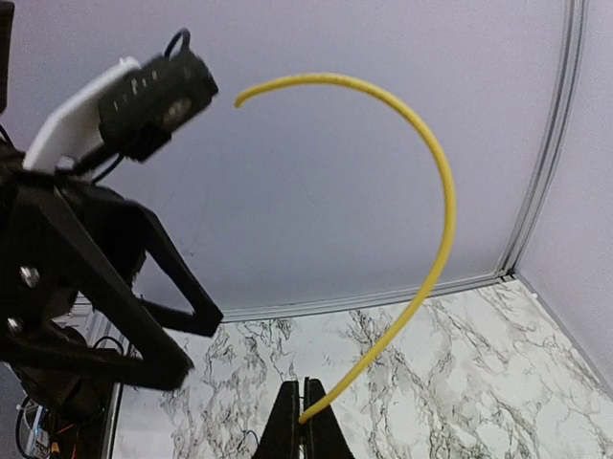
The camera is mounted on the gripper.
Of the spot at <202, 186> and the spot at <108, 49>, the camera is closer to the spot at <108, 49>.
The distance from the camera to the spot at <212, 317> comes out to 6 inches.
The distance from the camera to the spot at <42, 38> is 11 inches.
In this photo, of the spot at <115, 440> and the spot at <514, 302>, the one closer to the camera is the spot at <115, 440>.
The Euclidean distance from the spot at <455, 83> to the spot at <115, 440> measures 26 inches.
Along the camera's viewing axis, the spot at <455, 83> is 16 inches out.
